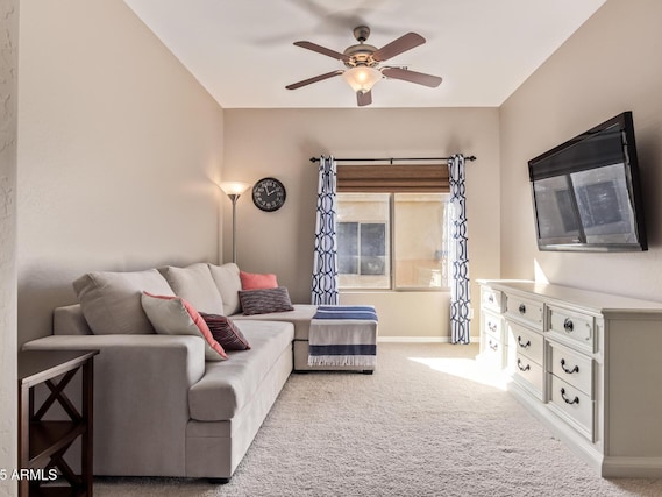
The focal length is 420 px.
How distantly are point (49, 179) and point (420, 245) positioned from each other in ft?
12.6

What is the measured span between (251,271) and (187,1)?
9.84ft

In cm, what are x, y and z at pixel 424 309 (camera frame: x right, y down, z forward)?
(113, 73, 499)

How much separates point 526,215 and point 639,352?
7.84 feet

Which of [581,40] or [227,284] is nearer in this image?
[581,40]

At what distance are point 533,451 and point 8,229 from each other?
8.34 ft

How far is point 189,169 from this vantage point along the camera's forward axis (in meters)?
4.11

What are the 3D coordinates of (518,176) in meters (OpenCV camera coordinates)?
(2.02, -0.78, 4.41)

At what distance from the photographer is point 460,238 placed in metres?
4.83

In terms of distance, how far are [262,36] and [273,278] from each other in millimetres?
2403

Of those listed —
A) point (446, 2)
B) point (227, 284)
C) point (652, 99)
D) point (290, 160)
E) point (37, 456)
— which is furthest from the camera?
point (290, 160)

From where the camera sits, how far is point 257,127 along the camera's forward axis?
16.8 ft

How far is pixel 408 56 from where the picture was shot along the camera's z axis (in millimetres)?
3665

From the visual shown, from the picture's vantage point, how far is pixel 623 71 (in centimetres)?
265

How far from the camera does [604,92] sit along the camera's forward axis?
2865 mm

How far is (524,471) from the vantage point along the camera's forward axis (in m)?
2.04

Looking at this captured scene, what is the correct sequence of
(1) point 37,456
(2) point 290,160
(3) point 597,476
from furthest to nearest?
(2) point 290,160
(3) point 597,476
(1) point 37,456

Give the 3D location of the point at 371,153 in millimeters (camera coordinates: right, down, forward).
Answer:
(499, -1160, 5031)

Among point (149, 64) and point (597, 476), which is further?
point (149, 64)

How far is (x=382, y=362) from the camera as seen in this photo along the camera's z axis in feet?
13.3

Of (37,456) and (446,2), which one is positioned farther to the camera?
(446,2)

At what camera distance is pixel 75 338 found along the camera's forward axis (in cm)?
212

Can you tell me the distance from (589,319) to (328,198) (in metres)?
3.26
